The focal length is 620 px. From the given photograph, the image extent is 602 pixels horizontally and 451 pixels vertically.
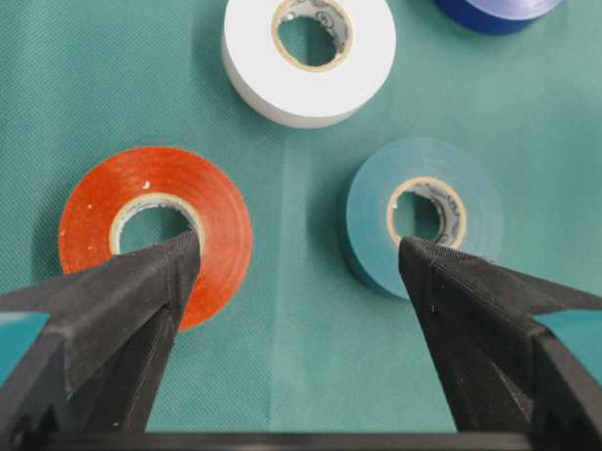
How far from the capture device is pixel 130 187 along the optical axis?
0.800ft

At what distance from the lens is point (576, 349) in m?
0.091

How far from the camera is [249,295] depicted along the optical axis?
26.7 cm

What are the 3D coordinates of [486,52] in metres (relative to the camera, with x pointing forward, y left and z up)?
(0.310, -0.093, 0.087)

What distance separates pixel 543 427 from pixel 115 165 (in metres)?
0.192

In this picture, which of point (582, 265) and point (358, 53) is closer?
point (358, 53)

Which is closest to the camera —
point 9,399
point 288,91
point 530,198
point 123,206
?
point 9,399

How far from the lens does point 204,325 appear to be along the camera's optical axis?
0.855 ft

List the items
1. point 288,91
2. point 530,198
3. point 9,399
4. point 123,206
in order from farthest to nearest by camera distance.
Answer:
point 530,198 → point 288,91 → point 123,206 → point 9,399

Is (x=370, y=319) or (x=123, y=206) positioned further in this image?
(x=370, y=319)

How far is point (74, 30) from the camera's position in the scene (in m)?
0.264

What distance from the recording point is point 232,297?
26.5 centimetres

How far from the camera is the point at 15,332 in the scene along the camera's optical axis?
0.303ft

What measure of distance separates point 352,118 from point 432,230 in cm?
6.4

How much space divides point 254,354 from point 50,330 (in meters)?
0.176

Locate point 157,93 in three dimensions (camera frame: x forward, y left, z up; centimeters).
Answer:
(26.9, 6.3, 5.8)

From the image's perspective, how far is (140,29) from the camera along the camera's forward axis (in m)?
0.271

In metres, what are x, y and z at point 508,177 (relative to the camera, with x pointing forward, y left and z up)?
(0.304, -0.101, 0.023)

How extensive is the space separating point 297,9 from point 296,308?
0.442 feet

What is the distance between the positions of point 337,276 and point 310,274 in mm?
13

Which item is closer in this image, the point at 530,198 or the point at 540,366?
the point at 540,366

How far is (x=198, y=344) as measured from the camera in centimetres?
25.9

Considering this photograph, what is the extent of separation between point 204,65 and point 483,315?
0.197 m
